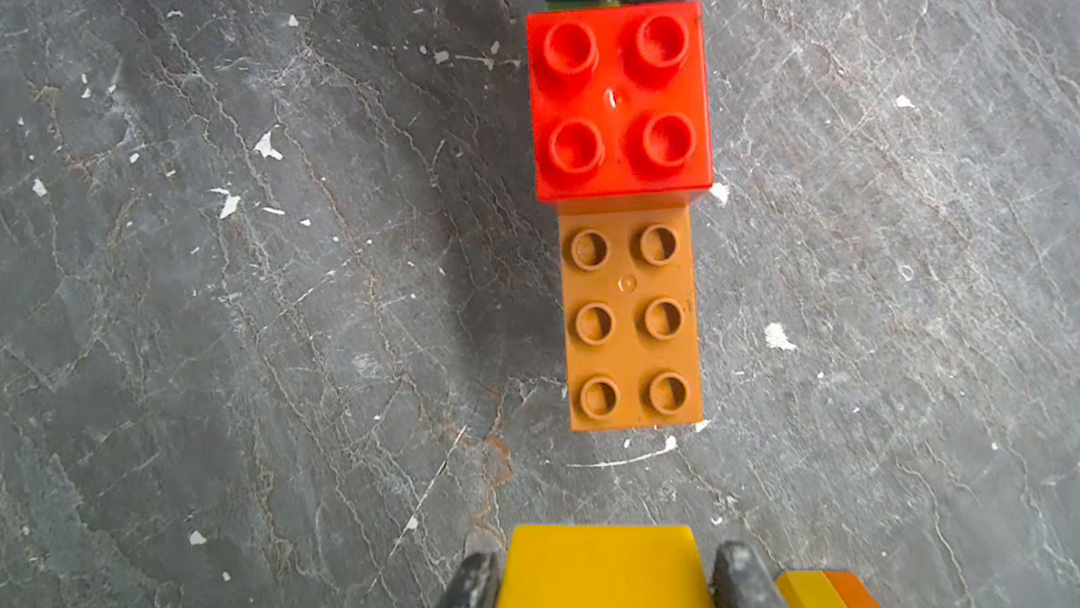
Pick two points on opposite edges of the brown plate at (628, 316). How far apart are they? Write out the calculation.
True size ≈ 2.8 cm
Edges: (564, 316), (695, 308)
Apparent size = sqrt((695 - 564)^2 + (316 - 308)^2) = 131 px
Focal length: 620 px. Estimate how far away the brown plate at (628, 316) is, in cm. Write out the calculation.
Depth = focal length * true size / apparent size = 620 * 2.8 / 131 = 13.3 cm
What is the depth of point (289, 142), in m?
0.229
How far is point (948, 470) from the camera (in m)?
0.206
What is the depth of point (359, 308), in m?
0.221
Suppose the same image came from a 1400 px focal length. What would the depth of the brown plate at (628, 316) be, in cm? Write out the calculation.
Depth = focal length * true size / apparent size = 1400 * 2.8 / 131 = 29.9 cm
